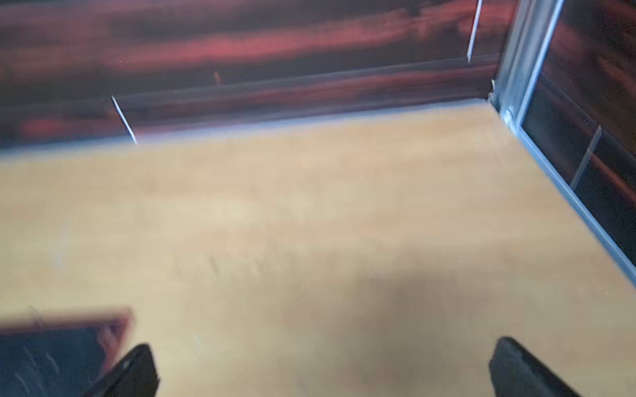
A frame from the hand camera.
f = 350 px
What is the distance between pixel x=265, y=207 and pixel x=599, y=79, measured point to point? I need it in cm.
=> My estimate is 36.0 cm.
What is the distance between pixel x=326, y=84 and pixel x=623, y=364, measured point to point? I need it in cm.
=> My estimate is 37.2 cm.
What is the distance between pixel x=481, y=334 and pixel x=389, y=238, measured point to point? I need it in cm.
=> My estimate is 9.5 cm.
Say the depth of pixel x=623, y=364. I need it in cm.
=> It's about 23.6 cm away.
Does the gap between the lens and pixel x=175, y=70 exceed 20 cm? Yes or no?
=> yes
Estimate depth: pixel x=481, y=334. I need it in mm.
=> That's 253 mm.
